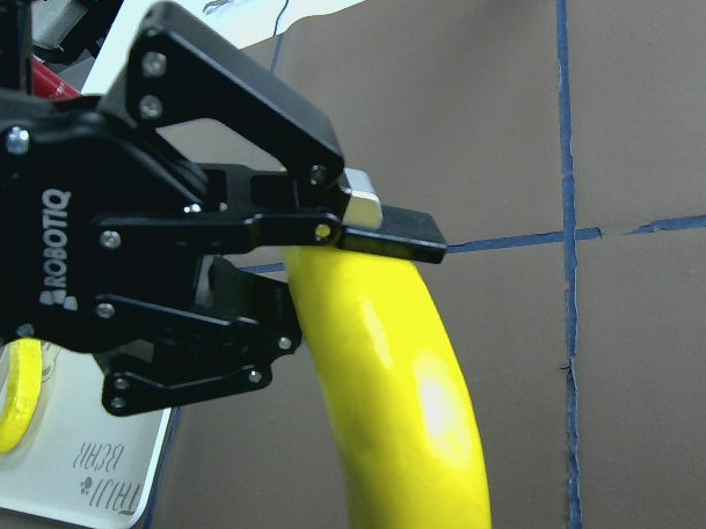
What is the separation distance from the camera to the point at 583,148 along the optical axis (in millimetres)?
468

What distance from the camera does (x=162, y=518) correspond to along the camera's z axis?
1.715 feet

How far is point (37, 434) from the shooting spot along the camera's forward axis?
0.67 meters

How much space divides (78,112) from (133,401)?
0.10 meters

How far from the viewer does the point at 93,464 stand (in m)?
0.60

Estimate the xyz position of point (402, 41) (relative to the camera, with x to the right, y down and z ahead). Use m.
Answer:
(0.061, -0.274, 0.654)

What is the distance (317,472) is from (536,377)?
0.20 m

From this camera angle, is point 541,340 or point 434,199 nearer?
point 541,340

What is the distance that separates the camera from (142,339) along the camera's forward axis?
0.18 metres

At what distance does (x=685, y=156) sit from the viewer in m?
0.42

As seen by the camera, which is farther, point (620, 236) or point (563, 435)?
point (620, 236)

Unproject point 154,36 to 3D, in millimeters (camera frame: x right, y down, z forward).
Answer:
(-50, -57, 134)

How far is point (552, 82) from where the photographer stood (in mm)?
516

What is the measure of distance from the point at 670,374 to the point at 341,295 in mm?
296

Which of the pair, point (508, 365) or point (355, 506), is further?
point (508, 365)

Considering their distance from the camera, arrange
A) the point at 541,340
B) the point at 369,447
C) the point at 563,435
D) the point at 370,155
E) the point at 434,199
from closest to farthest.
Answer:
the point at 369,447, the point at 563,435, the point at 541,340, the point at 434,199, the point at 370,155

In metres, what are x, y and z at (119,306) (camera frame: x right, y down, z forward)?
(-0.075, 0.013, 0.172)

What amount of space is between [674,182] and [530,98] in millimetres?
162

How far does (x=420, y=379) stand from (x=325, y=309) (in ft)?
0.12

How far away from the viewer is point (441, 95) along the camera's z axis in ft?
1.91

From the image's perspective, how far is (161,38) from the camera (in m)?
0.14

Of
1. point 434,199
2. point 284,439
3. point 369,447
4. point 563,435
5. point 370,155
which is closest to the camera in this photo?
point 369,447

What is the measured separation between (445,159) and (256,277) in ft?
1.24
